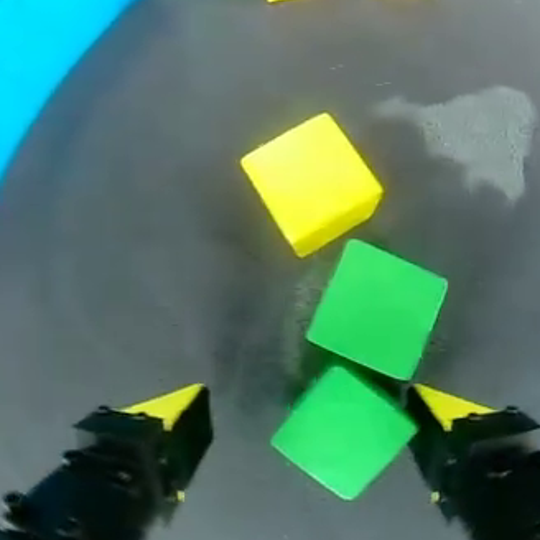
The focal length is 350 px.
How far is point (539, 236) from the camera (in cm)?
11.5
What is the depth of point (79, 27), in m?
0.12
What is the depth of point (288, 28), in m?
0.13
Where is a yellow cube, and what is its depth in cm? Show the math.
Pixel: (311, 181)
Endpoints: (269, 211), (359, 154)
Size in the image = √((359 − 269)² + (211 − 154)²) = 107 px
Physical size ≈ 2.9 cm
Distance from the camera = focal length × physical size ÷ size in the image = 350 × 2.9 ÷ 107 = 9.5 cm
